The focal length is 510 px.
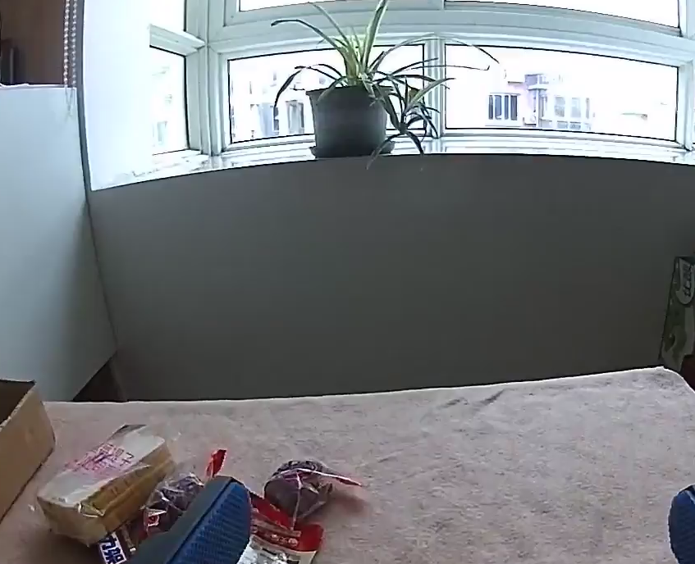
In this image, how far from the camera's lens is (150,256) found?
2.956 ft

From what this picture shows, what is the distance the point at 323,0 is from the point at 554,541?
5.278 feet

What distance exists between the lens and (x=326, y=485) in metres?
0.328

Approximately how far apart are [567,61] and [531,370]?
1113 millimetres

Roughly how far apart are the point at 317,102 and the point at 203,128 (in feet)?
2.751

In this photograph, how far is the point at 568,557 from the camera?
9.81 inches

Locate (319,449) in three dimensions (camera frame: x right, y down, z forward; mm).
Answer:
(-25, 132, 389)

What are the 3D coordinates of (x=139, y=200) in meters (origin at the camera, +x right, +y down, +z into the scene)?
(-0.387, -0.155, 0.874)

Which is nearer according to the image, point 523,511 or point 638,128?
point 523,511

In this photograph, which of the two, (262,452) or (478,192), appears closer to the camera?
(262,452)

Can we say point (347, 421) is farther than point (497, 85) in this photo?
No

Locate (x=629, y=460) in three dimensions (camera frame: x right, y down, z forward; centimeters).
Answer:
(21.0, 13.4, 32.1)

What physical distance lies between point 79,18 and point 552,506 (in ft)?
3.416

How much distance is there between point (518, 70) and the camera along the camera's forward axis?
1474mm

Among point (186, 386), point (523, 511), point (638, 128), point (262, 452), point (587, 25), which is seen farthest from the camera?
point (638, 128)

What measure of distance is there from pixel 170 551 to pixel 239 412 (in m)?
0.388

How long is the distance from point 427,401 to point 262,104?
54.40 inches

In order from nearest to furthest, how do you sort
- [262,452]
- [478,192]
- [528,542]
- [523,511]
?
1. [528,542]
2. [523,511]
3. [262,452]
4. [478,192]

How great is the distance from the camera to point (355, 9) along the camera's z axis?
1.424m

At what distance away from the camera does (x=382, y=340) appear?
36.12 inches

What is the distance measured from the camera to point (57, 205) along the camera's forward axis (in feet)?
2.564

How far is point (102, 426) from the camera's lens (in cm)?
44.9

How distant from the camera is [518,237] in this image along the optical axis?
846 mm
